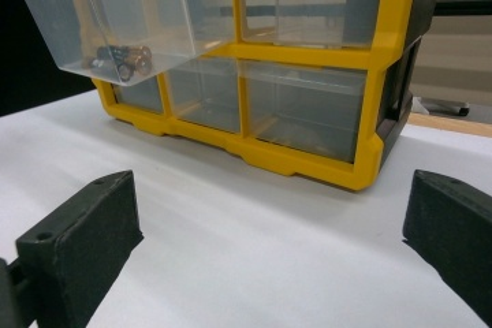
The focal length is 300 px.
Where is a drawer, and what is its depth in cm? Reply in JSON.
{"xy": [116, 33], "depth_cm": 19.8}
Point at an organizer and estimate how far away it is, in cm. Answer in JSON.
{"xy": [284, 103], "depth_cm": 27.3}
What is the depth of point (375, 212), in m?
0.240
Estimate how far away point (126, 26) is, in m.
0.200
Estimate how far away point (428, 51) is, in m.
1.275
